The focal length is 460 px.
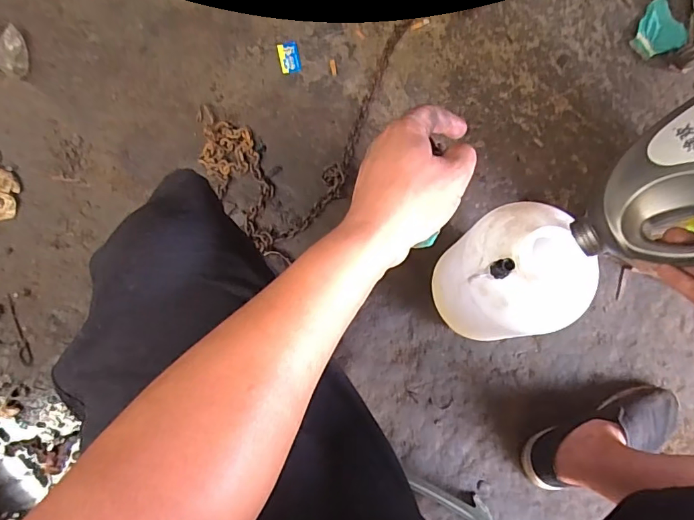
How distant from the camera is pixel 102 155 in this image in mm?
909

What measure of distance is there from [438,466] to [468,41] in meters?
0.838

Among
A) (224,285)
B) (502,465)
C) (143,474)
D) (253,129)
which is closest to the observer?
(143,474)

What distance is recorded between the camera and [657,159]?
0.435m

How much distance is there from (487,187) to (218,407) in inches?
30.27

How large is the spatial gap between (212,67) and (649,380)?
103.4cm

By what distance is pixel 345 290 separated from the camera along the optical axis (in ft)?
0.980

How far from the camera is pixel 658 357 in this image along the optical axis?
85.1cm

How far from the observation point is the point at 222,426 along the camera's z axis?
247 mm

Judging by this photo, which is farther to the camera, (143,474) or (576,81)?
(576,81)

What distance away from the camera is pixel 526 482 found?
0.801 m

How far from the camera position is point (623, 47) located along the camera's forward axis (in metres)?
0.964

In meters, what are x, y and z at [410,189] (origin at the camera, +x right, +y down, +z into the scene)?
(0.044, -0.049, 0.318)

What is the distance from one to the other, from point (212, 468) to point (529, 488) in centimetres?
74.3

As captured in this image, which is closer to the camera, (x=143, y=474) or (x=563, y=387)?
(x=143, y=474)

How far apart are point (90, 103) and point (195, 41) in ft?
0.805

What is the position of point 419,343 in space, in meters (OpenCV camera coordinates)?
(0.132, 0.153, 0.842)

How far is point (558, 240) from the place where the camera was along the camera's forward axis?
1.922ft

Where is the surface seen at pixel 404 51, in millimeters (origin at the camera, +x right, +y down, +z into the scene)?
(120, -433, 952)

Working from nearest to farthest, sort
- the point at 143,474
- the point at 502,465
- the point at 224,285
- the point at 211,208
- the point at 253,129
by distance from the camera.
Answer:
the point at 143,474, the point at 224,285, the point at 211,208, the point at 502,465, the point at 253,129

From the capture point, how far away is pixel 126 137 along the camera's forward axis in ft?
2.990

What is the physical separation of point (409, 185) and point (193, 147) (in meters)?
0.709

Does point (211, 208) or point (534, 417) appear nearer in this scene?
point (211, 208)
